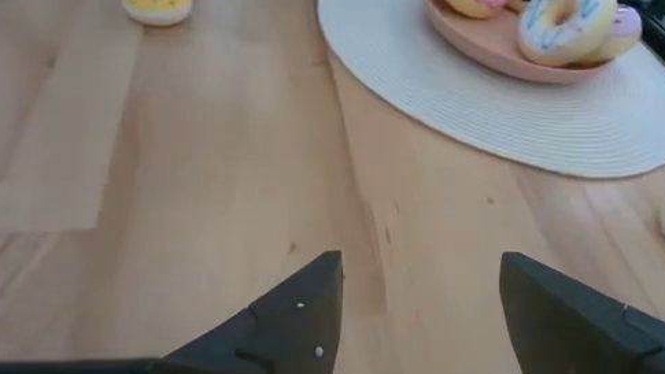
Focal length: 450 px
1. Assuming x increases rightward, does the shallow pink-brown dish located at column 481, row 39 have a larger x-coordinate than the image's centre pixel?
yes
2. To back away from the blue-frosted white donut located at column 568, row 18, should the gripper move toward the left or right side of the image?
left
